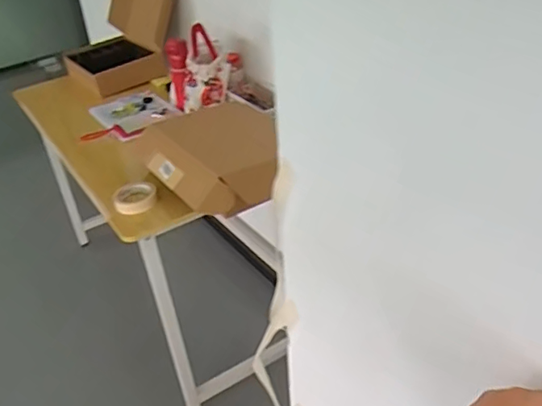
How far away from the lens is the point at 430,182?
559 mm

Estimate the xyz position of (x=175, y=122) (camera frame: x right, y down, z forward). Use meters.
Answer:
(-0.243, -0.206, 1.350)

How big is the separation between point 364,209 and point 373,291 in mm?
97

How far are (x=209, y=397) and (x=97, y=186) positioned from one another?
693mm

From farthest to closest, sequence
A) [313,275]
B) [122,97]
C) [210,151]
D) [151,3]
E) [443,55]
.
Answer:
1. [151,3]
2. [122,97]
3. [210,151]
4. [313,275]
5. [443,55]

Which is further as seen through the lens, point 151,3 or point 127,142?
point 151,3

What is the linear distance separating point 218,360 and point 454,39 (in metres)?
1.904

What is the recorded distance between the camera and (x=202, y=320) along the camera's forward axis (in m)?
2.146

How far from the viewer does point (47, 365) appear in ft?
5.209

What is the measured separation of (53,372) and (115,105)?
0.844 meters

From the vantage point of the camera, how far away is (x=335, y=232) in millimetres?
618

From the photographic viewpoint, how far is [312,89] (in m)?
0.555

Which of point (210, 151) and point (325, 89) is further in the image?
point (210, 151)

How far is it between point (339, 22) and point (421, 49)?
8.4 cm

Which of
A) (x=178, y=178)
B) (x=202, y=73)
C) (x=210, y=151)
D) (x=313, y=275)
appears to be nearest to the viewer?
(x=313, y=275)

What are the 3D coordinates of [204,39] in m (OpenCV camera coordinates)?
(-0.178, -0.440, 1.428)

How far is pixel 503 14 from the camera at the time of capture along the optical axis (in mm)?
494

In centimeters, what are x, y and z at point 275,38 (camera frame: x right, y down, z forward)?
(0.4, -16.1, 52.5)

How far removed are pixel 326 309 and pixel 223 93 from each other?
96.6 cm

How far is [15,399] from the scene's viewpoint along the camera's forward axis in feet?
5.062

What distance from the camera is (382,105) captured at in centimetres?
55.5

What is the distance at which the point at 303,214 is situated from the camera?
62.3 centimetres

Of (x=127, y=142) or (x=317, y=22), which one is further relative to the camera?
(x=127, y=142)
